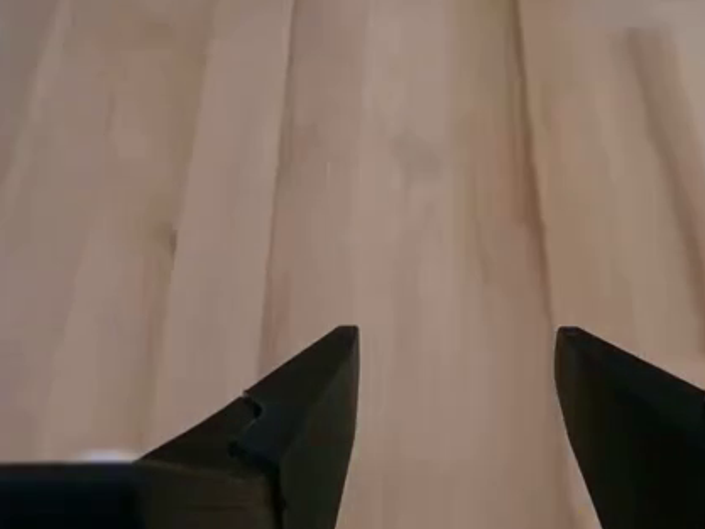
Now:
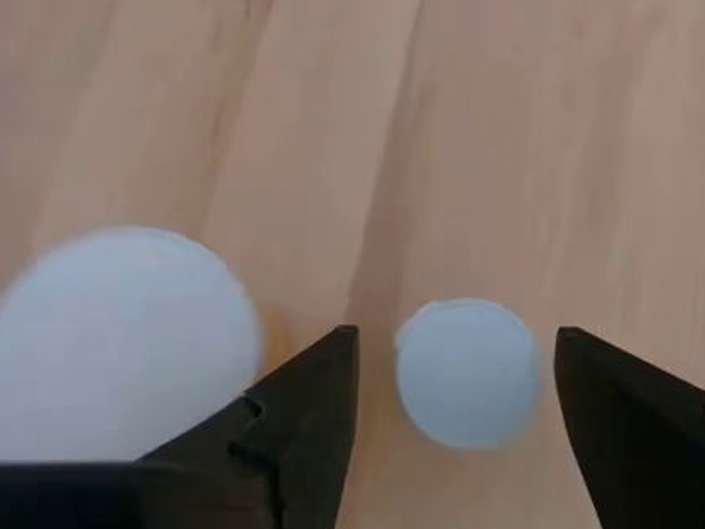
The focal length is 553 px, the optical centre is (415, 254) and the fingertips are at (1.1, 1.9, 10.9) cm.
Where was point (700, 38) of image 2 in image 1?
[459, 217]
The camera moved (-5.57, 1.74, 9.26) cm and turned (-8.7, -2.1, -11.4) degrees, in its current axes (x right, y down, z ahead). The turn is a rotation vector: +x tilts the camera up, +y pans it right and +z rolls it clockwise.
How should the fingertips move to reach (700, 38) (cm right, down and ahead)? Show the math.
Same point in image 1: (459, 217)
Lens distortion: small
With the camera's turn undone = (459, 217) rotated by (8.7, 2.1, 11.4) degrees = (496, 143)
Parallax in x = 496 - 700 = -204 px
Pixels from centre = 496 - 415 = 81 px
Depth = (focal length * move right - pixels from centre * move ahead) / parallax = (553 * (-5.57) - 81 * 9.26) / (-204) = (-3080.21 - 750.06) / (-204) = -3830.27 / (-204) = 18.8 cm
Right of the camera = (x - centre x) * depth / focal length = (700 - 415) * 18.8 / 553 = 9.7 cm
Down from the camera = (y - centre y) * depth / focal length = (38 - 254) * 18.8 / 553 = -7.3 cm
Offset = (right, down, depth) - fingertips = (9.7, -7.3, 18.8) - (1.1, 1.9, 10.9) = (8.6, -9.2, 7.9) cm
Between the fingers? no
